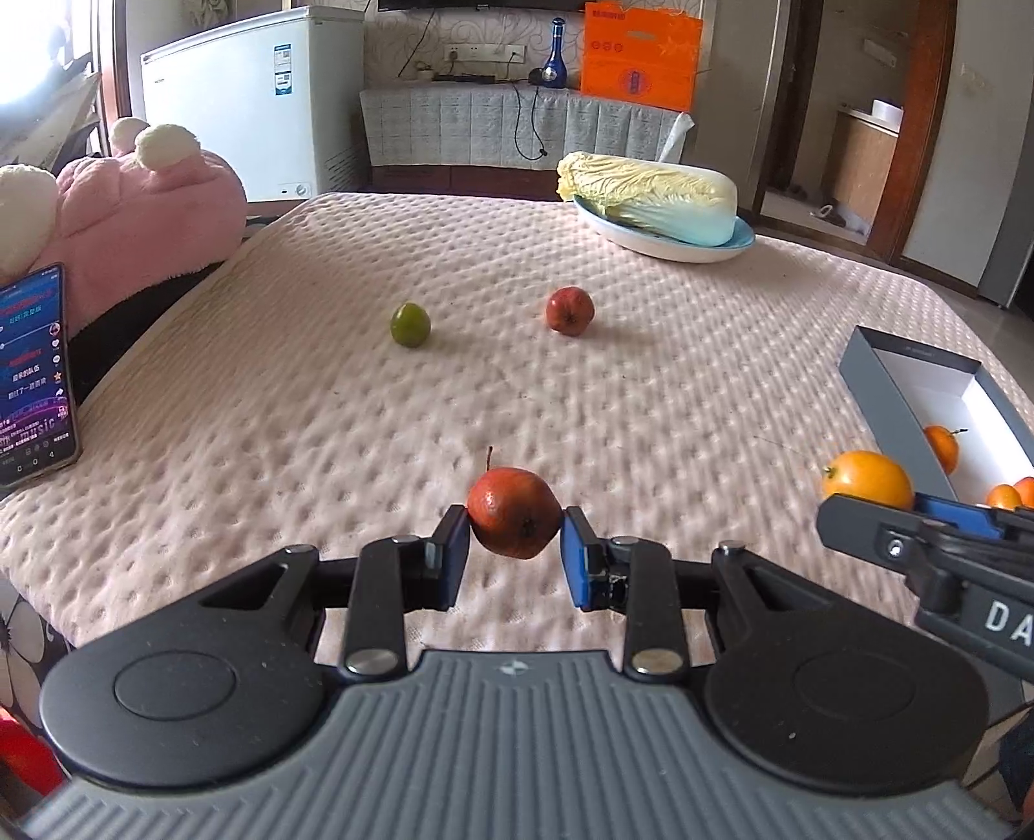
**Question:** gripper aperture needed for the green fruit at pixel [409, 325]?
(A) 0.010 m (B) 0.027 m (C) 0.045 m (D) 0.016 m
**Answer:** B

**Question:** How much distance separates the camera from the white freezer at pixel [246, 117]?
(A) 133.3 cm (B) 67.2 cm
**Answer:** A

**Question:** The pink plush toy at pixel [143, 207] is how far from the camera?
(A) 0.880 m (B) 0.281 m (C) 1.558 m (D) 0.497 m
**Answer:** B

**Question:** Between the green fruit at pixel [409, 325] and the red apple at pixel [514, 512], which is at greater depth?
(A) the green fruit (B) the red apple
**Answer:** A

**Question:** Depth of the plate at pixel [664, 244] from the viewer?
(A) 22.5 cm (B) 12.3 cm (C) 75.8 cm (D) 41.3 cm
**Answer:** D

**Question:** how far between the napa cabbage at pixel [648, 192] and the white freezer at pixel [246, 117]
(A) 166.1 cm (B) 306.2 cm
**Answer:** A

